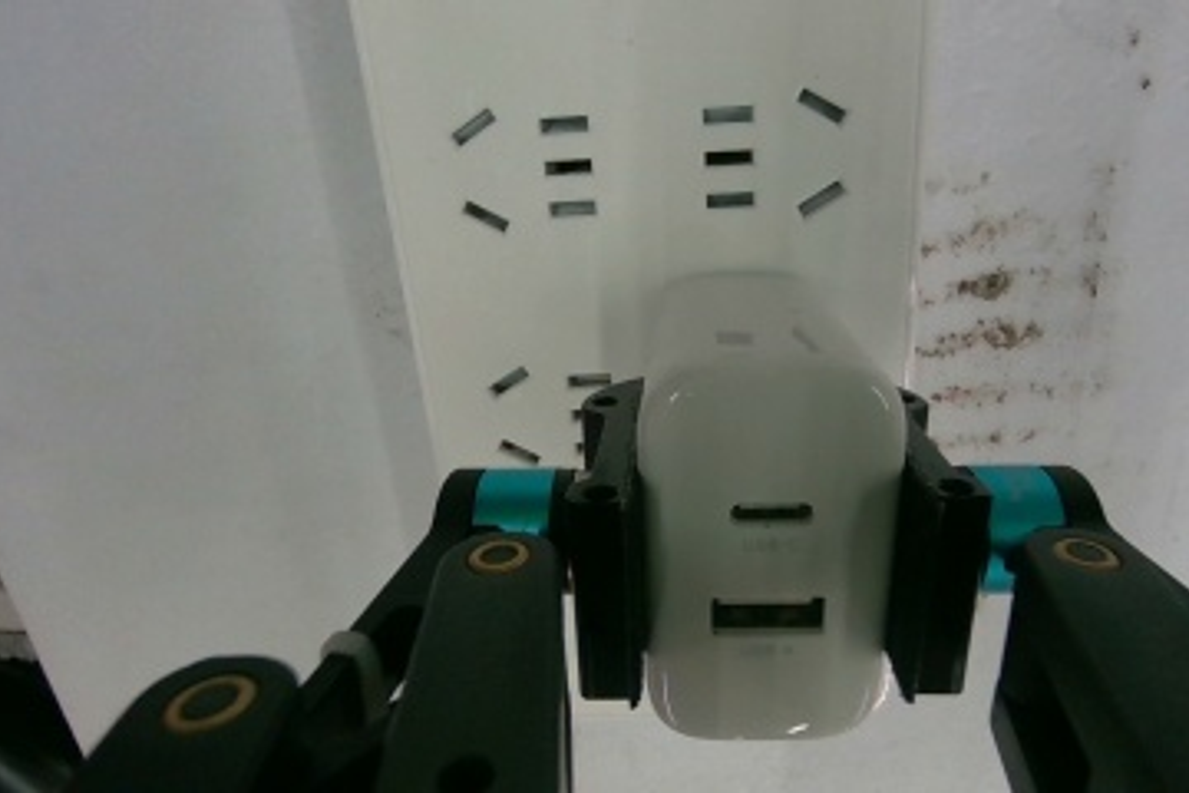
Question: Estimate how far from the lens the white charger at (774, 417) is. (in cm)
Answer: The white charger at (774, 417) is at a depth of 7.9cm.

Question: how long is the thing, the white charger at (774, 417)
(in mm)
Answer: End to end, the white charger at (774, 417) spans about 68mm.

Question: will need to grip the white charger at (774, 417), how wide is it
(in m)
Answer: For the white charger at (774, 417), the width is 0.029m.

